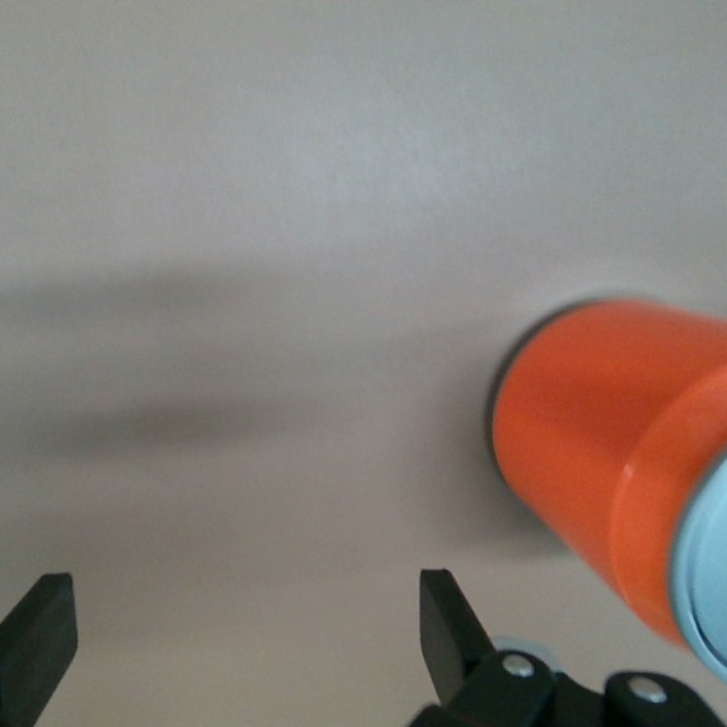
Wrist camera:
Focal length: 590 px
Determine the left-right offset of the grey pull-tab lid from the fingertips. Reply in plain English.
20.6 cm right or so.

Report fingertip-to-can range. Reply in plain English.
It's 24.1 cm.

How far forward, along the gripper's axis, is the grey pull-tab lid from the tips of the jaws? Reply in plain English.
Looks like 9.1 cm.

